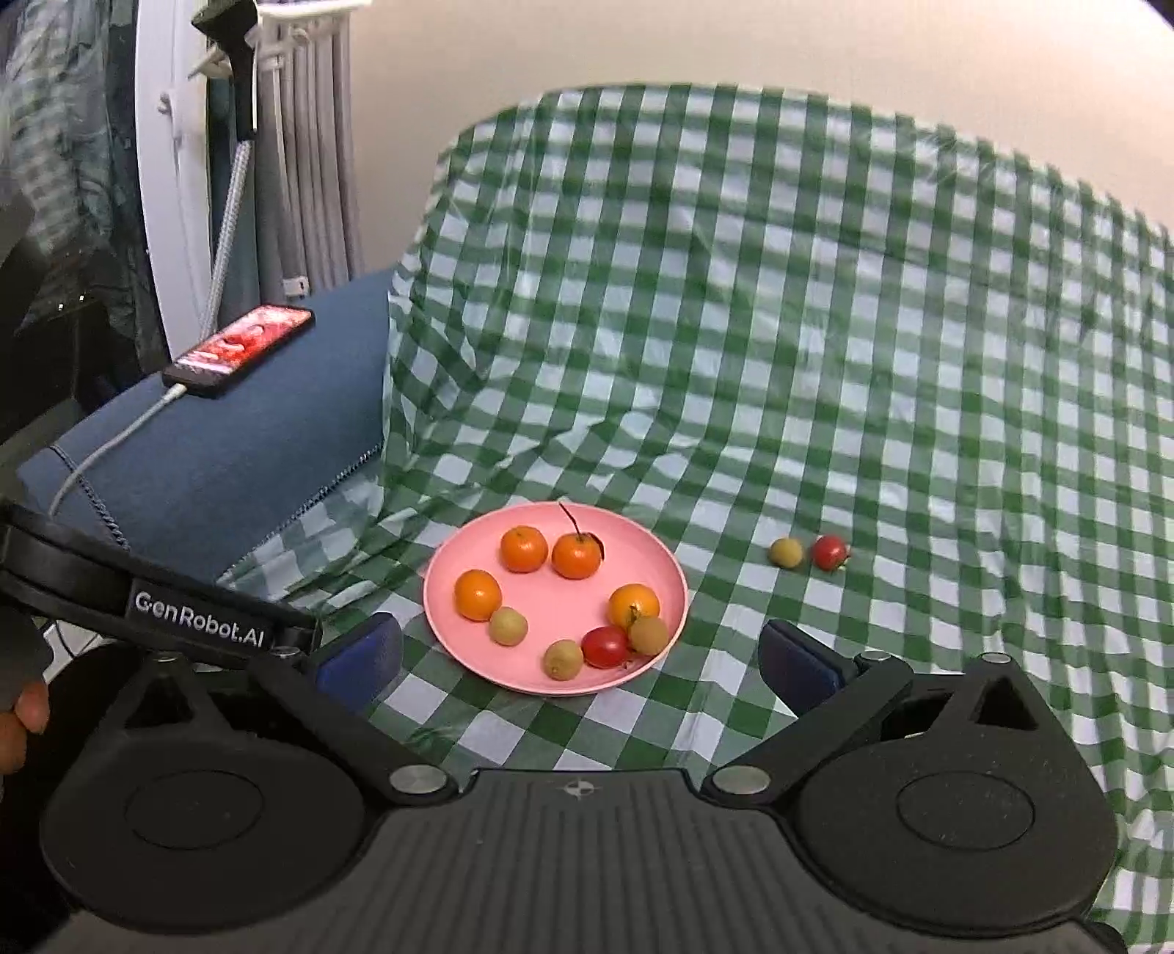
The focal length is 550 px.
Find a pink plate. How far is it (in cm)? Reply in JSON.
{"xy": [560, 607], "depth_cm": 41.4}
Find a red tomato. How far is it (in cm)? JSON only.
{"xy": [605, 647], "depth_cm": 35.9}
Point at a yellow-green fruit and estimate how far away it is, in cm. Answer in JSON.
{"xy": [507, 624], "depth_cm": 37.4}
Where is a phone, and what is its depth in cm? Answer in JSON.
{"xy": [218, 362], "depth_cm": 37.8}
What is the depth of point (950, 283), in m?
0.535
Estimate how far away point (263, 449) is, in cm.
38.7
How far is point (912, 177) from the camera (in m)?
0.511
